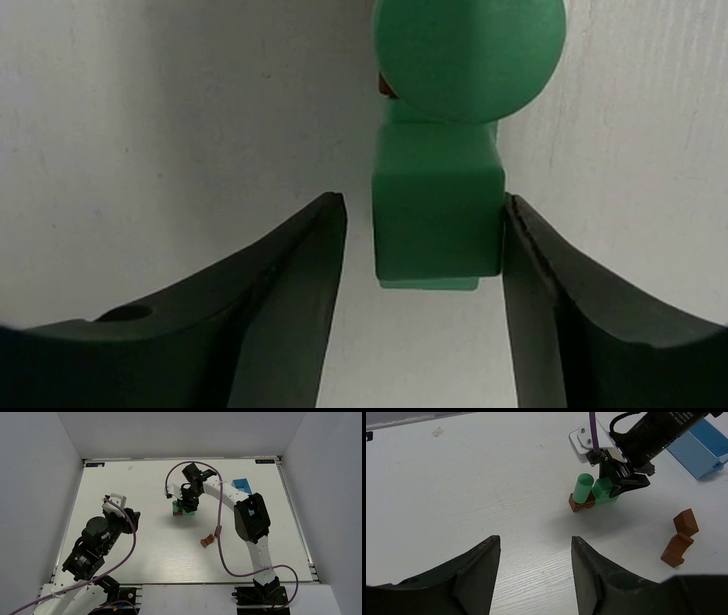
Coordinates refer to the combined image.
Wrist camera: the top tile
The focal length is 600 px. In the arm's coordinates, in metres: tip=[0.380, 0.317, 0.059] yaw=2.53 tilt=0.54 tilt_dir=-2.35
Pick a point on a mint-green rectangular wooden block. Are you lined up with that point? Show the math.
Mint-green rectangular wooden block: at (440, 191)
Where the gripper would land: (422, 206)
Gap right in the picture ≈ 0.003 m
Gap up in the picture ≈ 0.011 m
Picture right, in the arm's axes = (cos(yaw), sin(yaw)) = (cos(2.53), sin(2.53)) = (-0.819, 0.574)
Picture up, in the arm's axes = (-sin(yaw), cos(yaw)) = (-0.574, -0.819)
Move = gap right × picture right + gap up × picture up = 0.003 × (-0.819, 0.574) + 0.011 × (-0.574, -0.819) = (-0.009, -0.007) m
Goal = tip + move = (0.380, 0.317) + (-0.009, -0.007) = (0.371, 0.310) m
Distance to move = √((-0.009)² + (-0.007)²) = 0.011 m
Lined up (within 0.02 m)? 0.011 < 0.02, so yes
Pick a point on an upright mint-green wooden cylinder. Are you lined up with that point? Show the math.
Upright mint-green wooden cylinder: at (467, 20)
Where the gripper would land: (422, 206)
Gap right in the picture ≈ 0.005 m
Gap up in the picture ≈ 0.054 m
Picture right, in the arm's axes = (cos(yaw), sin(yaw)) = (cos(2.53), sin(2.53)) = (-0.819, 0.574)
Picture up, in the arm's axes = (-sin(yaw), cos(yaw)) = (-0.574, -0.819)
Move = gap right × picture right + gap up × picture up = 0.005 × (-0.819, 0.574) + 0.054 × (-0.574, -0.819) = (-0.035, -0.041) m
Goal = tip + move = (0.380, 0.317) + (-0.035, -0.041) = (0.345, 0.276) m
Distance to move = √((-0.035)² + (-0.041)²) = 0.054 m
Lined up (within 0.02 m)? 0.054 ≥ 0.02, so no
